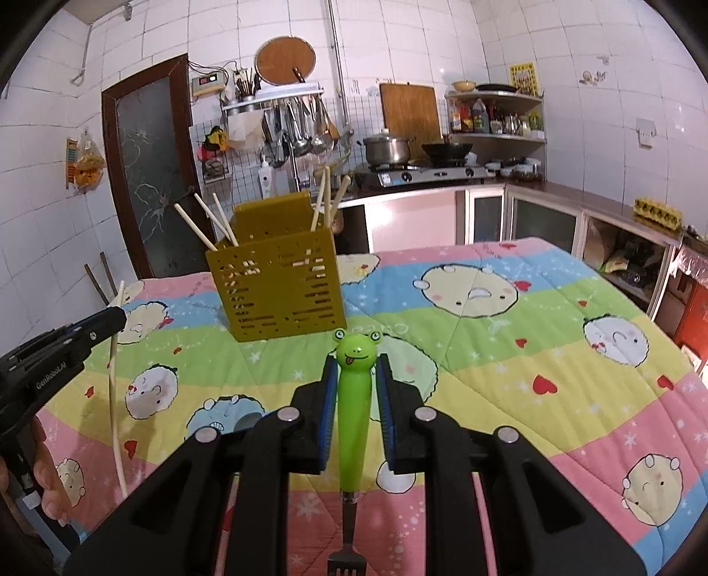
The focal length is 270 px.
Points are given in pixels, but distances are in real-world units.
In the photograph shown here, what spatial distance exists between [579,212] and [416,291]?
1192 mm

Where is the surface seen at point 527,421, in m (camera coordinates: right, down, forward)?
(0.146, 0.110, 0.177)

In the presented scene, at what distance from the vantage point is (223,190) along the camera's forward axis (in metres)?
1.417

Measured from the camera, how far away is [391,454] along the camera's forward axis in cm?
6.8

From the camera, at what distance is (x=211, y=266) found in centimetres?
29.0

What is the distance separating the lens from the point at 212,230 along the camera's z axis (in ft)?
4.910

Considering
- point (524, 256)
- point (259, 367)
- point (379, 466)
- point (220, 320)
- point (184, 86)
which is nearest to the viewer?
point (379, 466)

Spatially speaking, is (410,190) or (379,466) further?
(410,190)

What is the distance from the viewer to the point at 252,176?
4.732 feet

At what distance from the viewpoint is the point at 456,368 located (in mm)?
250

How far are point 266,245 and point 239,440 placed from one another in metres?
0.243

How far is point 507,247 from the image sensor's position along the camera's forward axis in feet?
1.534

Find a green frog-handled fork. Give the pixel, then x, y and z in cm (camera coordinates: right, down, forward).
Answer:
(354, 407), at (0.0, 5.1, 11.1)

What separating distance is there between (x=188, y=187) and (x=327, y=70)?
43.99 inches

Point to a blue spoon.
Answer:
(246,422)

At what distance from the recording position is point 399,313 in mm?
348

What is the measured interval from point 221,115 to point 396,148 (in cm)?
103.5

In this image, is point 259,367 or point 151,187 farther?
point 151,187

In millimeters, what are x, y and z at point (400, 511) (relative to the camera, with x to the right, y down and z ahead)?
(31, 151, 140)
